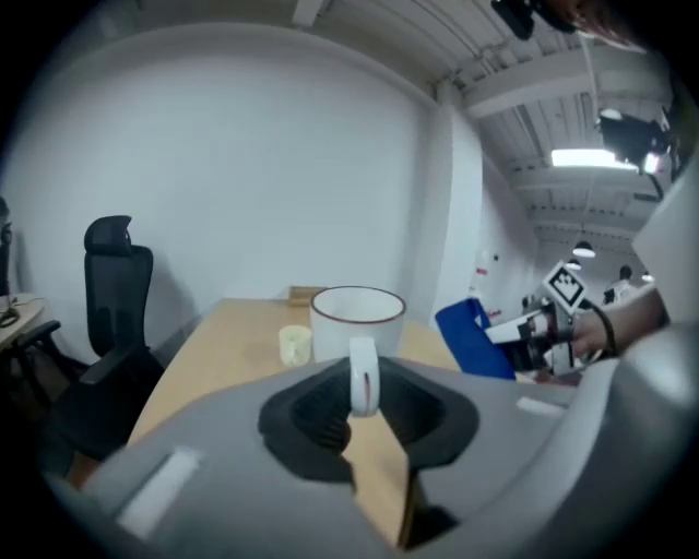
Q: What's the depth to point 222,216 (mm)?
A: 648 millimeters
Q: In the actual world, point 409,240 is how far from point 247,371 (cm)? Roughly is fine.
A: 116 centimeters
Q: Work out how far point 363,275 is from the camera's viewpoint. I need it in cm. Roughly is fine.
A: 104 centimeters
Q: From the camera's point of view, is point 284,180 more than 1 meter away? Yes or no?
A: no
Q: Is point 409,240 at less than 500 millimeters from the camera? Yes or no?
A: no
